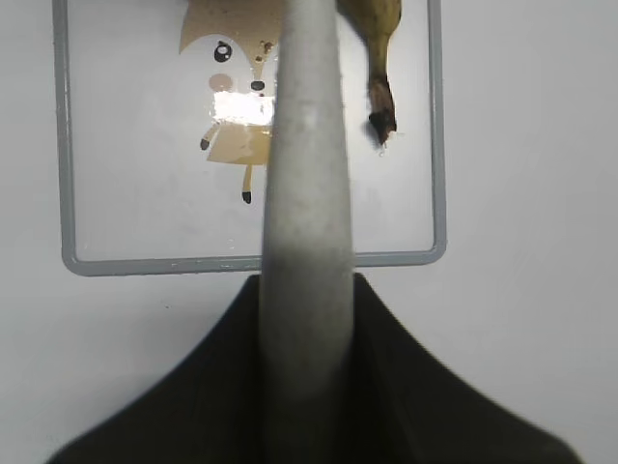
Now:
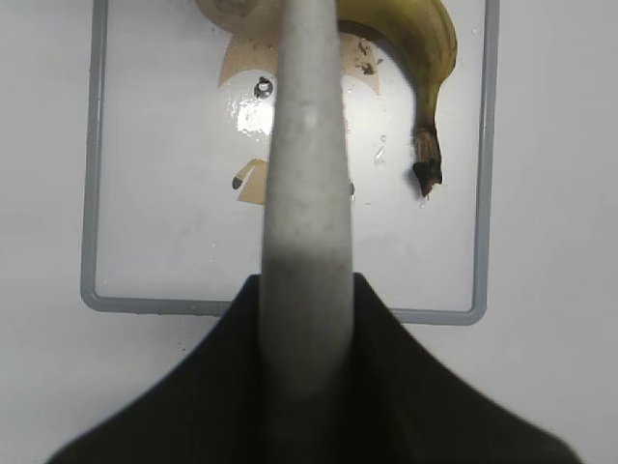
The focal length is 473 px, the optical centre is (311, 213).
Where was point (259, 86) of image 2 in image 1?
[218, 50]
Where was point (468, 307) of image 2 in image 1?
[430, 247]
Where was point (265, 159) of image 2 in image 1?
[228, 120]
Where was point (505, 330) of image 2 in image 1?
[465, 264]
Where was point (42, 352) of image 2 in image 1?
[30, 318]
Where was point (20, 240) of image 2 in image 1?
[0, 212]
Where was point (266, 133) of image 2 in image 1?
[226, 96]
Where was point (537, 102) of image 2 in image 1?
[481, 50]
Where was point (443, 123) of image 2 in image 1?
[395, 74]
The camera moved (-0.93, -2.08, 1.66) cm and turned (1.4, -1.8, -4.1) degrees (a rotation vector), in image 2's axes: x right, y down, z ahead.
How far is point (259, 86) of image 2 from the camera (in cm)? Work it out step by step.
Match in image 1: (218, 50)
Lens distortion: small
With the camera's turn undone = (218, 50) rotated by (-1.4, 1.8, 4.1) degrees = (245, 58)
Disparity in y = 58 − 86 = -28 px
Pixels from centre = 58 − 213 = -155 px
Depth = (focal length × move down − pixels from centre × move ahead) / disparity = (473 × (-2.08) − (-155) × 1.66) / (-28) = (-983.84 − (-257.3)) / (-28) = -726.54 / (-28) = 25.9 cm
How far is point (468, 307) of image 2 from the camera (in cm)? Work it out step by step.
Match in image 1: (430, 247)
Lens distortion: small
With the camera's turn undone = (430, 247) rotated by (-1.4, 1.8, 4.1) degrees = (443, 268)
Disparity in y = 268 − 307 = -39 px
Pixels from centre = 268 − 213 = 55 px
Depth = (focal length × move down − pixels from centre × move ahead) / disparity = (473 × (-2.08) − 55 × 1.66) / (-39) = (-983.84 − 91.3) / (-39) = -1075.14 / (-39) = 27.6 cm
